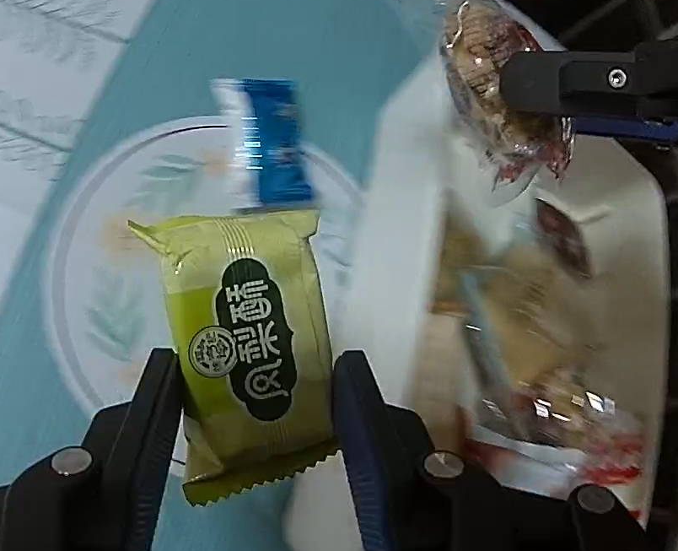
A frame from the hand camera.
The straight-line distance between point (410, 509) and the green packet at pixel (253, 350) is 5.4 centimeters.
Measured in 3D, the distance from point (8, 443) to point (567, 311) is 36.1 centimeters.
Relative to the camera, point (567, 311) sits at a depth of 35.7 centimeters.
